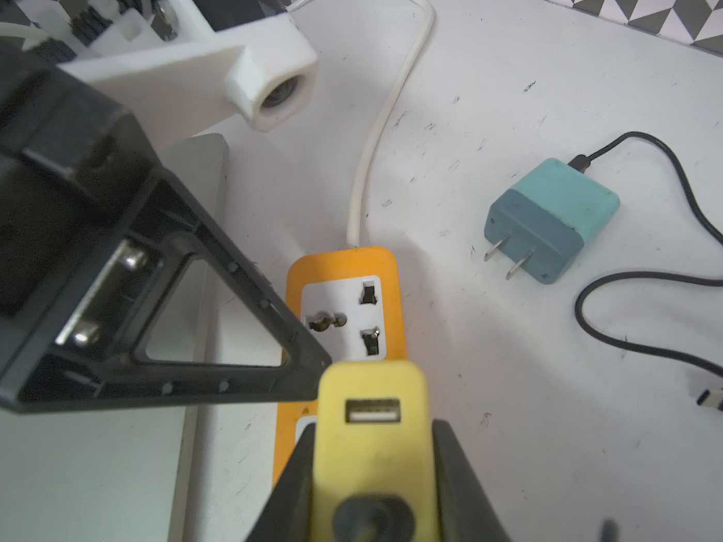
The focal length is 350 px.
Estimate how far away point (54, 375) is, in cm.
8.6
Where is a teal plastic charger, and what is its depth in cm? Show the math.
Location: (549, 215)
Edges: (509, 258), (585, 175)
Span in pixels = sqrt((585 - 509)**2 + (258 - 175)**2) = 113 px
Real span ~ 5.4 cm
Distance from the camera = focal length * real span / span in pixels = 350 * 5.4 / 113 = 16.7 cm
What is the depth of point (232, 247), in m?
0.108
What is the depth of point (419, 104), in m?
0.267
